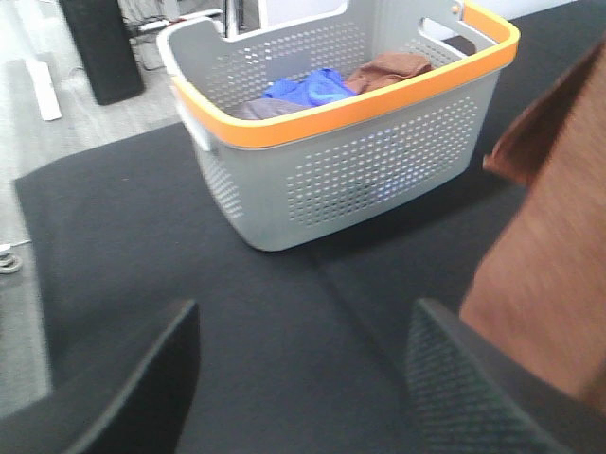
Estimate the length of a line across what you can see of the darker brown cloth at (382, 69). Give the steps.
Physical size ≈ 10.4 cm
Endpoints: (345, 83), (423, 56)
Size in pixels = √((423 − 345)² + (83 − 56)²) = 83 px
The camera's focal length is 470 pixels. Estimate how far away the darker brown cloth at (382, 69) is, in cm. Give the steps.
Distance from the camera = focal length × physical size / size in pixels = 470 × 10.4 / 83 = 58.9 cm
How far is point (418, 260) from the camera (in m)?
0.522
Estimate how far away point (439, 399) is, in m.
0.104
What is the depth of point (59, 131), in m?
1.841
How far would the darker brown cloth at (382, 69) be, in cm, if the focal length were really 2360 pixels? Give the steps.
Distance from the camera = focal length × physical size / size in pixels = 2360 × 10.4 / 83 = 295.7 cm
